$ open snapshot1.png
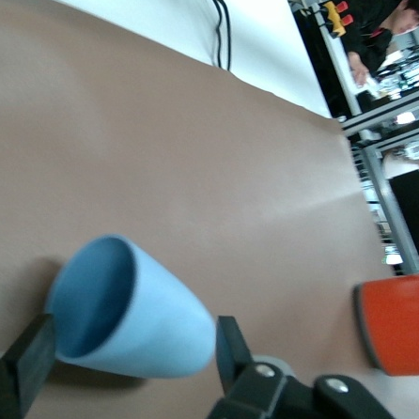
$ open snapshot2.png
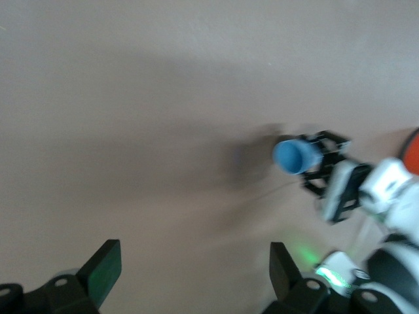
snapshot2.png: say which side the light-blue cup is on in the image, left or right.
Right
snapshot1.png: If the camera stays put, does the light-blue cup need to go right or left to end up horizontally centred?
Right
